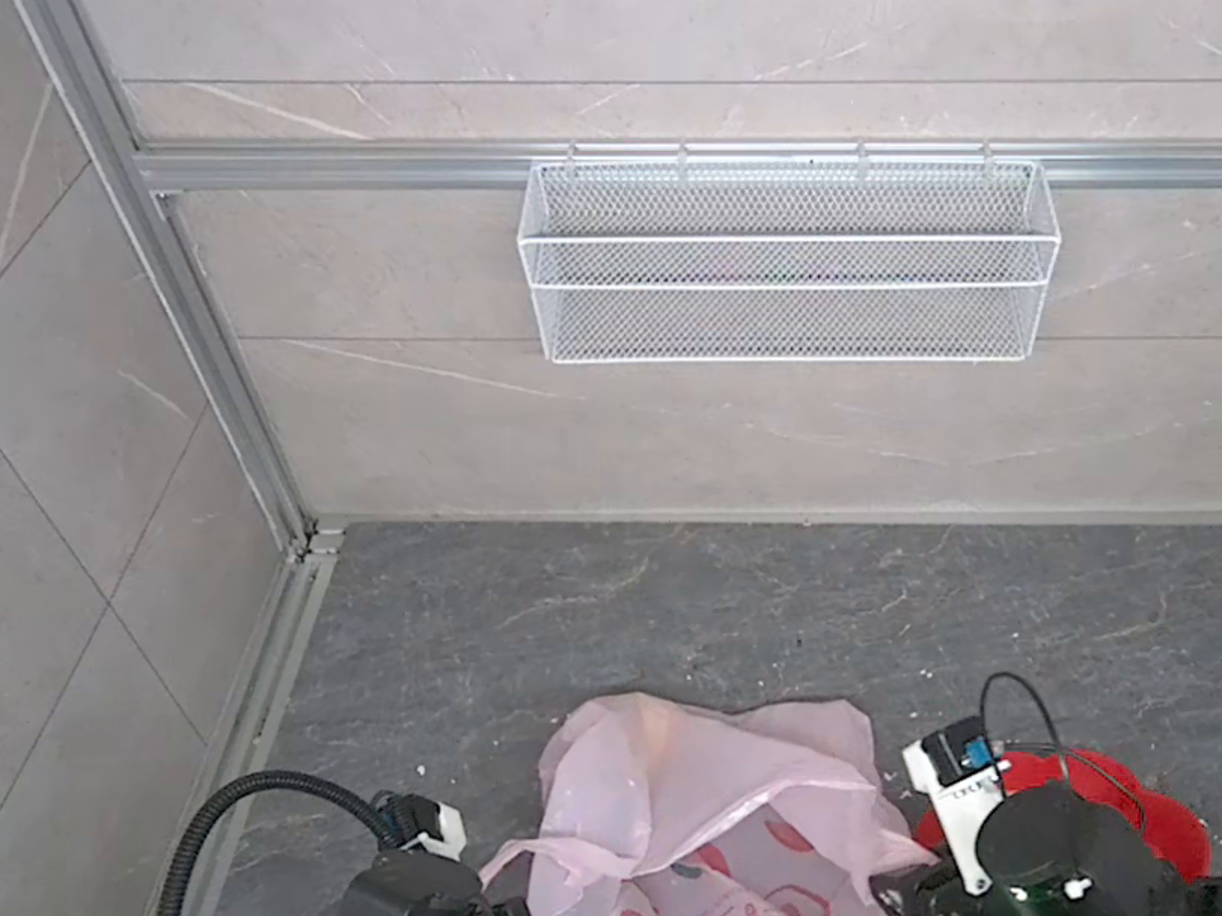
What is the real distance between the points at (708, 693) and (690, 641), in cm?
6.7
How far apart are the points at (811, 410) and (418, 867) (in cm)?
71.9
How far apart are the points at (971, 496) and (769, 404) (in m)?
0.268
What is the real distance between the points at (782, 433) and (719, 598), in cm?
19.0
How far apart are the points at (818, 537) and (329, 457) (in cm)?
54.6
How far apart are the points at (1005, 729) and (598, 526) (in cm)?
49.9
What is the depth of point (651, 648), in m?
1.118
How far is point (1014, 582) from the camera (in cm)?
118.6
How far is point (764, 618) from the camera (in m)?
1.142
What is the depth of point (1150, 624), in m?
1.148
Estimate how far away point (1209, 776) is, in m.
1.028
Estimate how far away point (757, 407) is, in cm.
115.4
